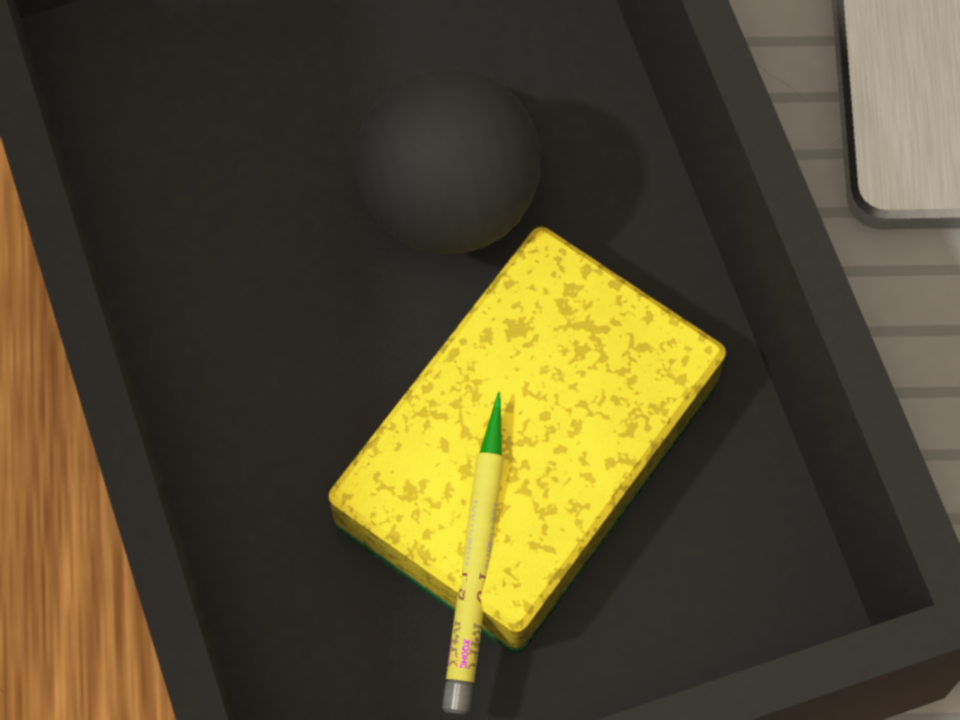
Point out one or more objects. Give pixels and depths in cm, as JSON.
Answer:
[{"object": "sponge", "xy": [563, 433], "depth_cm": 66.0}]

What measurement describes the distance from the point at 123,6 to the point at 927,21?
0.807 ft

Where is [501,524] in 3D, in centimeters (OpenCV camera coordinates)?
(0.6, 4.5, 65.2)

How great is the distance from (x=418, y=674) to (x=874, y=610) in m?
0.13

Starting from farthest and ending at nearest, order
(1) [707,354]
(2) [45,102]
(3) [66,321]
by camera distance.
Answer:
(2) [45,102] > (1) [707,354] > (3) [66,321]

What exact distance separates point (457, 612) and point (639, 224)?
13.9 cm

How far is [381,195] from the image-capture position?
25.83 inches

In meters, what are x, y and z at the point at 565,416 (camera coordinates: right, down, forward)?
(0.024, 0.016, 0.662)

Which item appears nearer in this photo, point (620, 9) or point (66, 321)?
point (66, 321)

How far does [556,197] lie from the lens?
71.7cm

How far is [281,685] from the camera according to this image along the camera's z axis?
0.67 meters

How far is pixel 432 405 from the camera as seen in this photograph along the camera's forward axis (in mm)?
663

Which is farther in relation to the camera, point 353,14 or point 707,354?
point 353,14

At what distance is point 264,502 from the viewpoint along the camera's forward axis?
2.246 feet

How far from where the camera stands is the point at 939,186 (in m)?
0.71

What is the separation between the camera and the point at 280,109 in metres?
0.73

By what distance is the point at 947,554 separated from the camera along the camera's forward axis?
1.983ft

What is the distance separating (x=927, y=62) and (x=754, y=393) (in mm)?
117
